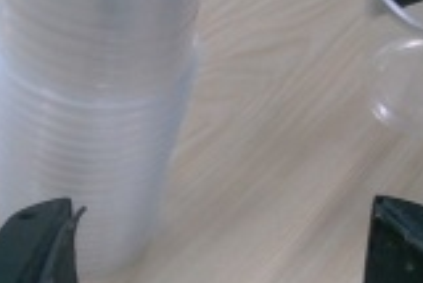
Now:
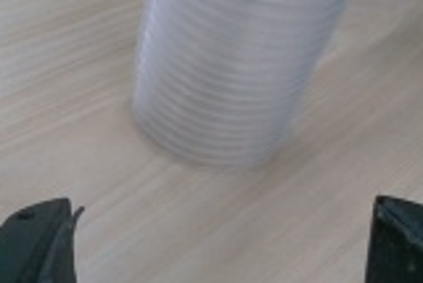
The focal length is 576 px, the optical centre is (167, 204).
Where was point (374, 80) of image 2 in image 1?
[248, 158]
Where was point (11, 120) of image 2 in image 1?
out of view
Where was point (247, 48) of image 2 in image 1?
[91, 171]
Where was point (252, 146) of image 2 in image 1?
[116, 249]
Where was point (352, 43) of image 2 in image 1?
[229, 119]
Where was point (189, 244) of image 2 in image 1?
out of view
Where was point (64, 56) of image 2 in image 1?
out of view
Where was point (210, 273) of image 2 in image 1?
out of view
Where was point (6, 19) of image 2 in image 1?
out of view
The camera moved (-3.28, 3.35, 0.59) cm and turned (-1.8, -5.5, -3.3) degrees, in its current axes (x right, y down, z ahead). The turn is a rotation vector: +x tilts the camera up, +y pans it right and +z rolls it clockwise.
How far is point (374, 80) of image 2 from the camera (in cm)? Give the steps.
Same point in image 1: (248, 158)
Lens distortion: small
Without the rotation = (248, 158) rotated by (1.8, 5.5, 3.3) degrees = (309, 145)
Disparity in x = 309 − 374 = -65 px
Pixels from centre = 309 − 167 = 142 px
Depth = (focal length × move right − pixels from centre × move ahead) / disparity = (576 × (-3.28) − 142 × 0.59) / (-65) = (-1889.28 − 83.78) / (-65) = -1973.06 / (-65) = 30.4 cm
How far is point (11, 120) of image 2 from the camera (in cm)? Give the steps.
Same point in image 1: out of view, so can't triangulate
Depth ≈ 23.5 cm
